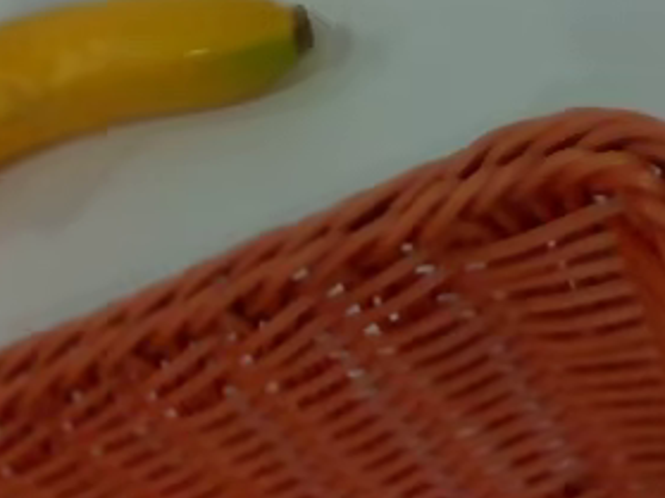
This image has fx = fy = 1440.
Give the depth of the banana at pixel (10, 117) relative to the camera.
It's about 0.433 m away.

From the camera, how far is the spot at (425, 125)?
It's 0.395 m away.

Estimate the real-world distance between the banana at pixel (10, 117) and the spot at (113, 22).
About 0.045 m, straight-line.

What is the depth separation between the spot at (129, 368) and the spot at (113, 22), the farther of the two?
Something like 0.124 m.

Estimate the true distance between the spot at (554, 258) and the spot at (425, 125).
approx 0.133 m

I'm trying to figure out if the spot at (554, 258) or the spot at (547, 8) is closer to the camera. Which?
It's the spot at (554, 258).

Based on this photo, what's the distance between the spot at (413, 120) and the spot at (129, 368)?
Approximately 0.135 m.

